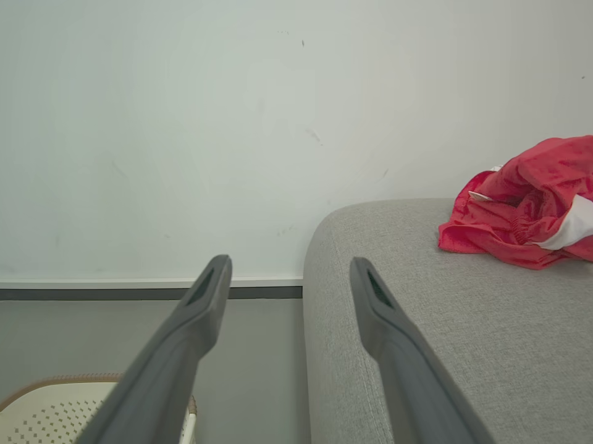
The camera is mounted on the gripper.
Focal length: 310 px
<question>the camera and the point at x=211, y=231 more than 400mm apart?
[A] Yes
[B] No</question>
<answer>A</answer>
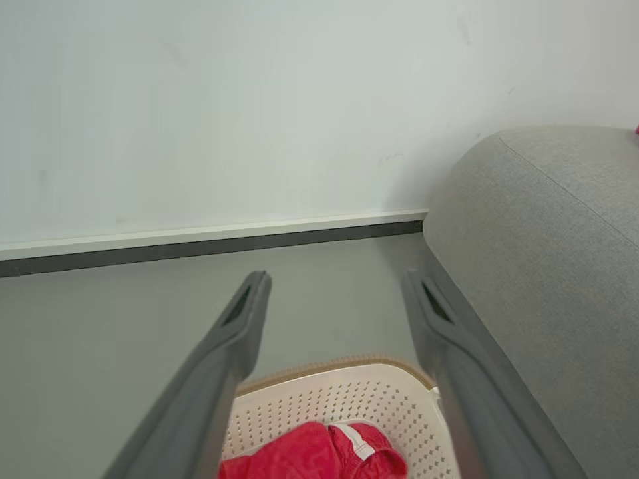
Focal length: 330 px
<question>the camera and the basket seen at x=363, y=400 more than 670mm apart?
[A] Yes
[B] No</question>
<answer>B</answer>
